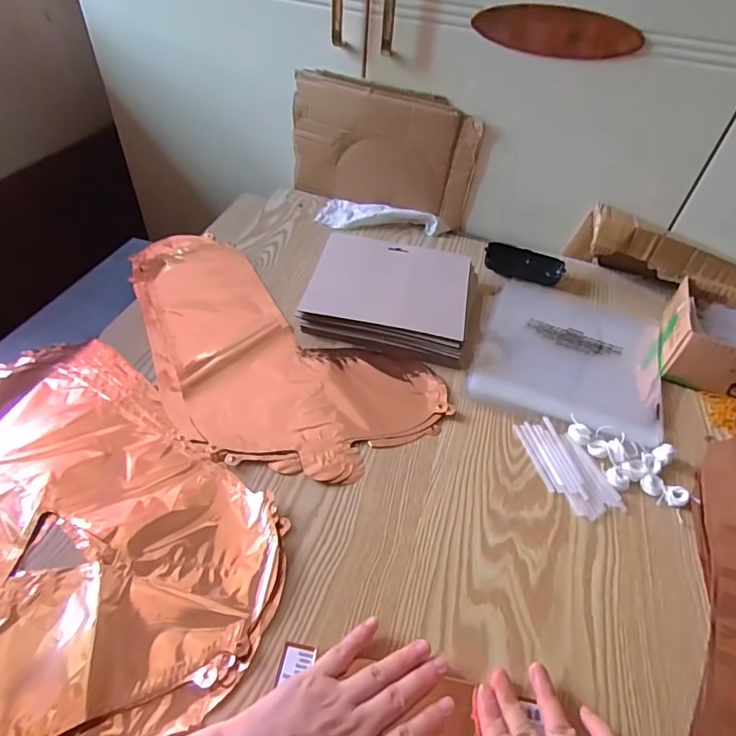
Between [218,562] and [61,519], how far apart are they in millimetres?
144

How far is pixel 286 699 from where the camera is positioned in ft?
1.033

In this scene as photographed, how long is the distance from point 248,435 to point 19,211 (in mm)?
760

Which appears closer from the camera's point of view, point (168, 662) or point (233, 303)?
point (168, 662)

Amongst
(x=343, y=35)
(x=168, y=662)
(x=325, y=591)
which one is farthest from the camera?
(x=343, y=35)

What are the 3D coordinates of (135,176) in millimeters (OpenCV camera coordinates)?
(-482, -397, 1011)

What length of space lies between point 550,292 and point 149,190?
0.854 meters

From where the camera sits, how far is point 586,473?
0.478 metres

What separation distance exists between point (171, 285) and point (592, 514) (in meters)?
0.574

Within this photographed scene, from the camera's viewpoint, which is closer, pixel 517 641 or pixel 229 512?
pixel 517 641

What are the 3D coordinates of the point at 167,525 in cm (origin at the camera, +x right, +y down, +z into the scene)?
(-16.9, 13.3, 41.2)

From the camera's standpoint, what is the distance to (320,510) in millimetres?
437

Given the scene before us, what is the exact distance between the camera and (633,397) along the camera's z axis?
1.792 ft

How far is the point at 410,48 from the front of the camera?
0.641 meters

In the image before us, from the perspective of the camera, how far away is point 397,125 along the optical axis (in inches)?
28.13

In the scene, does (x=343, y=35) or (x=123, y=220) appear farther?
(x=123, y=220)

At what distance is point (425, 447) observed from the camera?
0.493 m

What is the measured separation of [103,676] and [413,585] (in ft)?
0.755

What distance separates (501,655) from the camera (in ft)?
1.201

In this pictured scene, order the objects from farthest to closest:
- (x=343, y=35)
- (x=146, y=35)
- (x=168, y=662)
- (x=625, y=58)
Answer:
1. (x=146, y=35)
2. (x=343, y=35)
3. (x=625, y=58)
4. (x=168, y=662)

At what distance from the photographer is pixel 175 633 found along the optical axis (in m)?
0.355

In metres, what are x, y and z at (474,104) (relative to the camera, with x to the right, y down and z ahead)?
(0.145, -0.358, 0.662)

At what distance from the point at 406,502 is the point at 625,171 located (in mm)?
554
